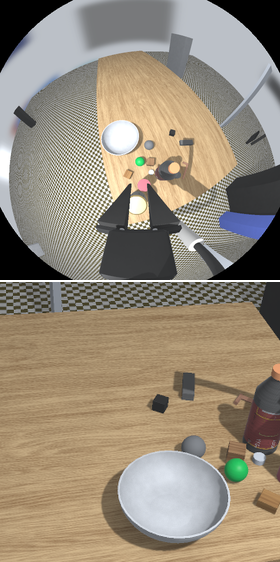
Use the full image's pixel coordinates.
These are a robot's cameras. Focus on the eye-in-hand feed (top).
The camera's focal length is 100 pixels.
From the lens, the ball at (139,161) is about 37.5 cm away.
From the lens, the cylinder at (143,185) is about 29.8 cm away.
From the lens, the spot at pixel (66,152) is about 116.5 cm away.
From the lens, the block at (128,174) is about 37.6 cm away.
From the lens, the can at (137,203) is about 24.0 cm away.
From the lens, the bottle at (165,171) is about 26.2 cm away.
